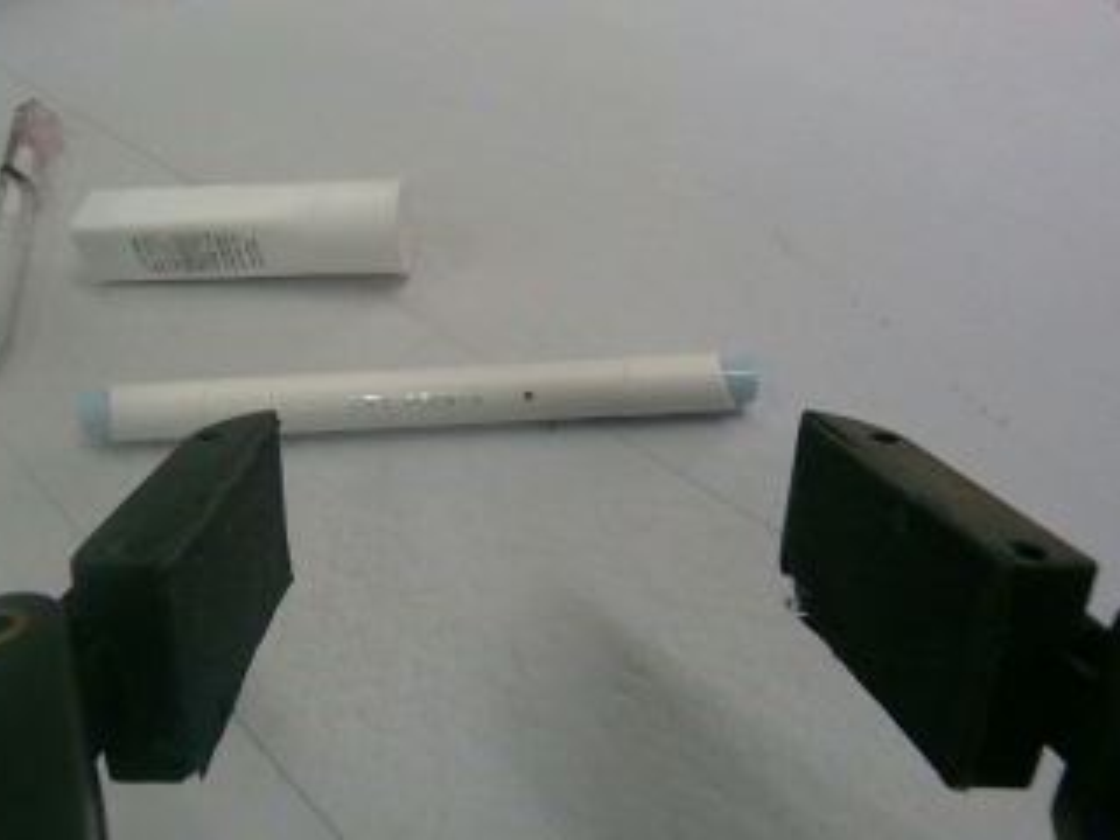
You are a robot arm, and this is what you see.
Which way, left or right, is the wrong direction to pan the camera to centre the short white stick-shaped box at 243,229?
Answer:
right
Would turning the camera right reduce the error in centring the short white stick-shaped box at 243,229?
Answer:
no
